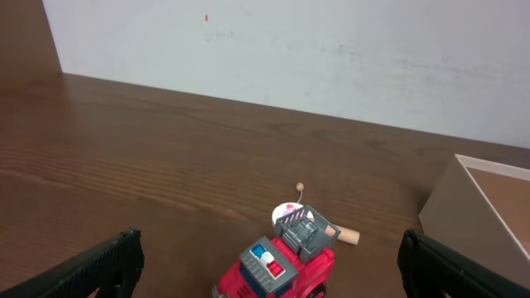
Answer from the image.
Prompt: How far should you strafe to line up with the red toy fire truck?
Response: right: 1.2 centimetres

Prompt: What's the depth of the red toy fire truck in this frame?
Response: about 19.6 centimetres

